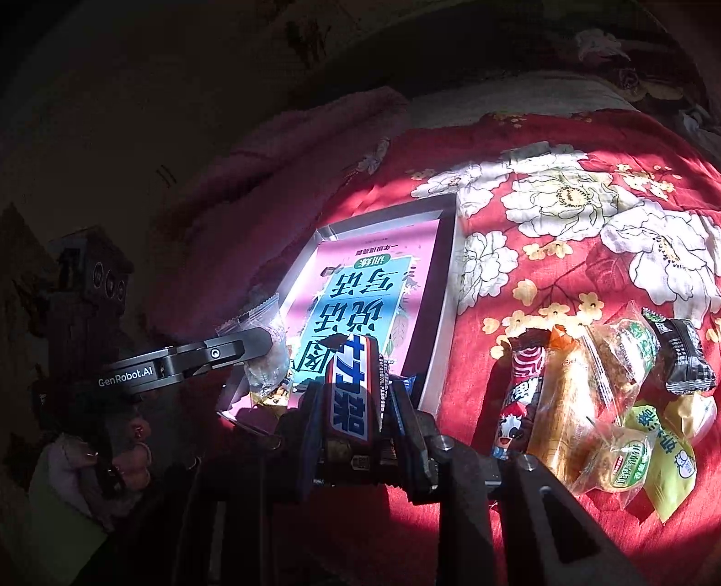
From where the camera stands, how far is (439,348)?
184mm

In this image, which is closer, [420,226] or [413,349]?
[413,349]

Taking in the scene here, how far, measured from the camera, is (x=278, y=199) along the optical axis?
55.7 cm

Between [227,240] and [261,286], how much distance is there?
13.0 centimetres

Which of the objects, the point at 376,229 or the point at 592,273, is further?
the point at 376,229

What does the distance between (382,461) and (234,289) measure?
1.447ft

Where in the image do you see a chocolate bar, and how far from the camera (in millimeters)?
[355,385], 113 millimeters

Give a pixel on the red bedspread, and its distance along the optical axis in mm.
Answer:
(567, 216), 220 mm

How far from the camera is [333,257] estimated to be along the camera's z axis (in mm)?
394

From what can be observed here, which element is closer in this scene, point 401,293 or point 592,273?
point 592,273

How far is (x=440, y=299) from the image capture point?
0.804 ft

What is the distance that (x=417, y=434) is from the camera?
80 millimetres

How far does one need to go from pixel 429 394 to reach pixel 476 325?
75 millimetres

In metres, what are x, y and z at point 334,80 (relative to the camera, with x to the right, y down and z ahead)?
(-0.199, -1.714, 1.769)

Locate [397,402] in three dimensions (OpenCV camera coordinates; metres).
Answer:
(0.014, 0.041, 0.100)

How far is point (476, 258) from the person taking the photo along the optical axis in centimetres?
26.1

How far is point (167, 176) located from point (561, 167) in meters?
2.564

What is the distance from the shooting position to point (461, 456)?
67mm

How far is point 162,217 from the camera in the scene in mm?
742
